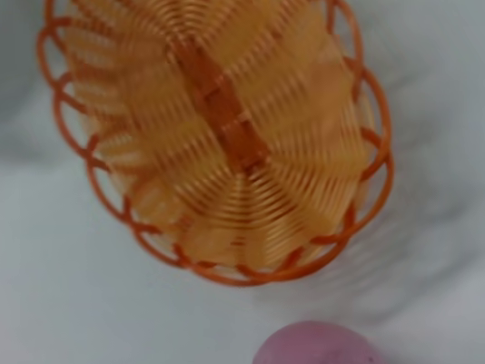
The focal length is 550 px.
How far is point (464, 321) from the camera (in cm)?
21.4
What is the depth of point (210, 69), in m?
0.255
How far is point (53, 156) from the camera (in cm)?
27.5
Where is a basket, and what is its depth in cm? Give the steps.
Position in the image: (229, 120)
Edges: (55, 116), (389, 116)
Size in pixels = 389 - 55 = 334 px
Physical size: about 15.7 cm
Depth = focal length * physical size / size in pixels = 550 * 15.7 / 334 = 25.9 cm
